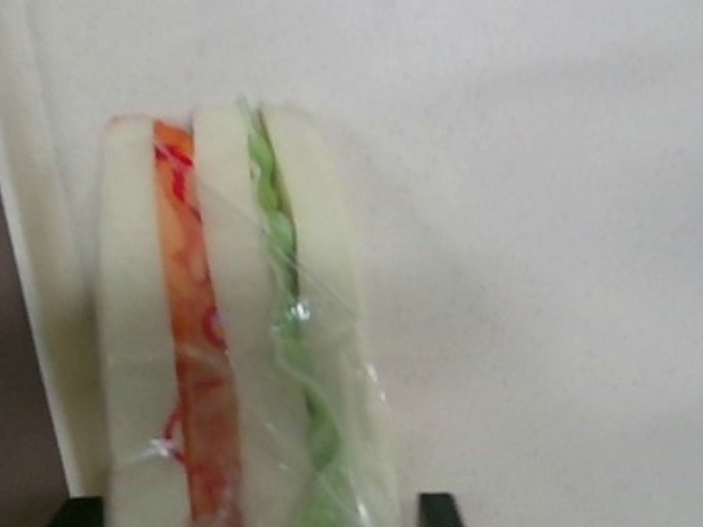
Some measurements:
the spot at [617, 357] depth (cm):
20.1
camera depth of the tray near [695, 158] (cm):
19.5
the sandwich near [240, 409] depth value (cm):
14.7
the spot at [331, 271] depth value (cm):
15.7
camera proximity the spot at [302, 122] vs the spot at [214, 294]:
spot at [214, 294]
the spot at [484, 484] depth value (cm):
20.5
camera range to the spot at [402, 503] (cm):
20.4
